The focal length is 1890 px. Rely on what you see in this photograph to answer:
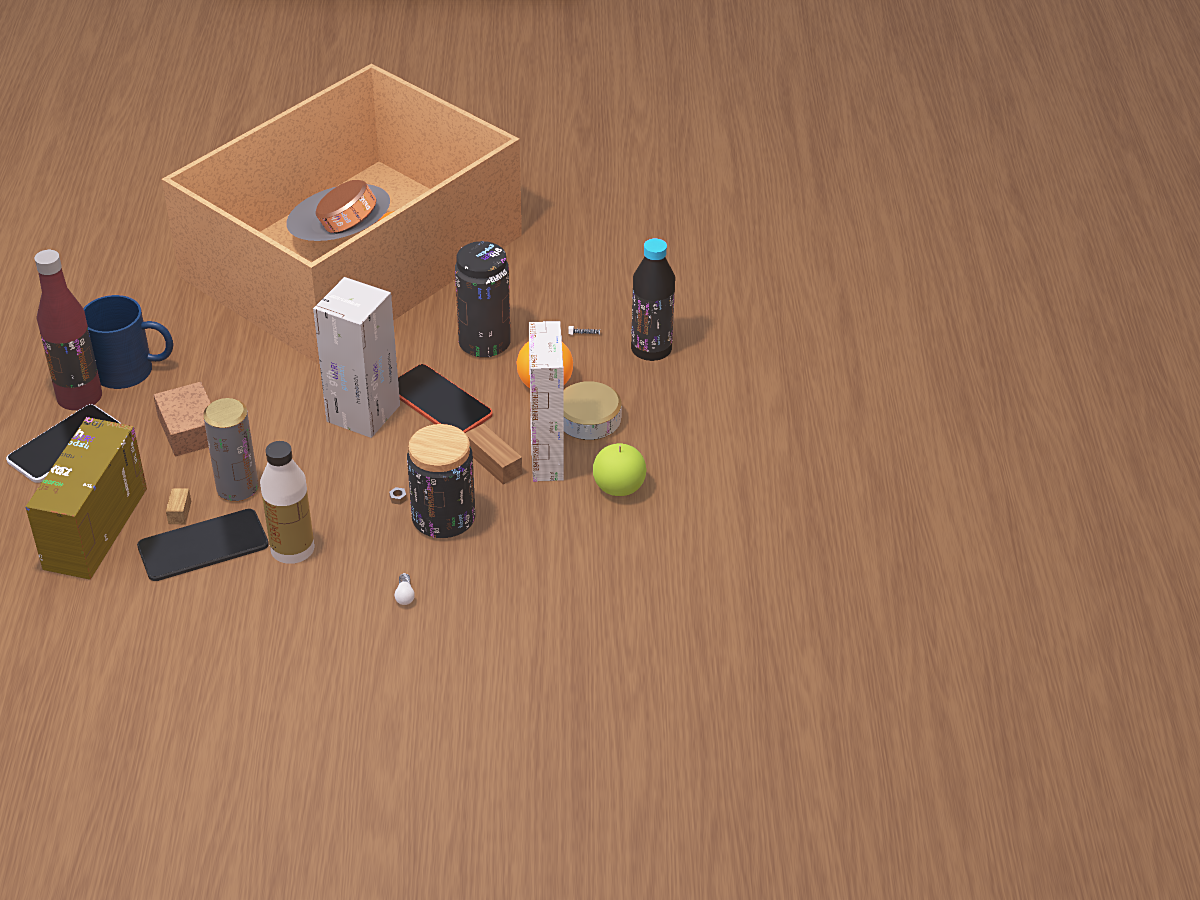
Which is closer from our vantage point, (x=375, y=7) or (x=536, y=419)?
(x=536, y=419)

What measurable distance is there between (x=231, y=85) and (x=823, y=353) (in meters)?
1.128

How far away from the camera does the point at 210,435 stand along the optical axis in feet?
7.566

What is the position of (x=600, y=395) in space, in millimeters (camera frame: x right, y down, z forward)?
(1, -72, 2483)

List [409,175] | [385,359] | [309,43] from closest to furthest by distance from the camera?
[385,359]
[409,175]
[309,43]

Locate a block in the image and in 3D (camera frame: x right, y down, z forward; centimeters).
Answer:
(494, 454), at (-13.4, 0.6, 240.5)

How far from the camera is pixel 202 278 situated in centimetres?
266.8

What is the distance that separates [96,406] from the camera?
98.33 inches

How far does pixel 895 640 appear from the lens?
222.3 centimetres

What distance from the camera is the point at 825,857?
1.999m

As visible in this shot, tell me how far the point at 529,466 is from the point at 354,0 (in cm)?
122.1

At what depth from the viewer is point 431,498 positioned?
2283mm

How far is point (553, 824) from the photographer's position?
2026 mm

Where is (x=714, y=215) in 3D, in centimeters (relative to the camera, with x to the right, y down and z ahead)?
(17.2, -35.2, 283.8)

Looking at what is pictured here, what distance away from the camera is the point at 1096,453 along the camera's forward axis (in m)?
2.463

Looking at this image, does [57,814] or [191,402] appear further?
[191,402]

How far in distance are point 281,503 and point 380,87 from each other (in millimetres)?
847

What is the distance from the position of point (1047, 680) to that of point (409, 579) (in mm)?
757
